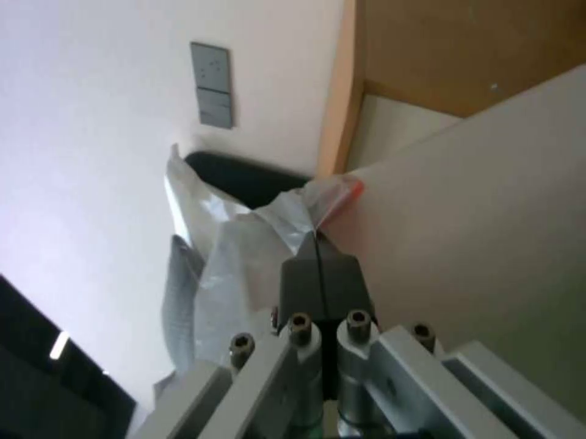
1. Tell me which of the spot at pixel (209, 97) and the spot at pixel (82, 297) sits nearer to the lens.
The spot at pixel (209, 97) is closer to the camera.
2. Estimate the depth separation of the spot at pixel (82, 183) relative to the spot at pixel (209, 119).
by 25.3 cm
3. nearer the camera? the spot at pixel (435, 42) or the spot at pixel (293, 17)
The spot at pixel (435, 42) is the nearer one.
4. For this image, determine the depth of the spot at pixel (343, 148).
32.7 cm from the camera.
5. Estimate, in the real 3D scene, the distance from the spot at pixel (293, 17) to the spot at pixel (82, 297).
About 177.7 cm, straight-line.
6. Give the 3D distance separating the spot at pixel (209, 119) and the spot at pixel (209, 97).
About 5.4 cm apart.
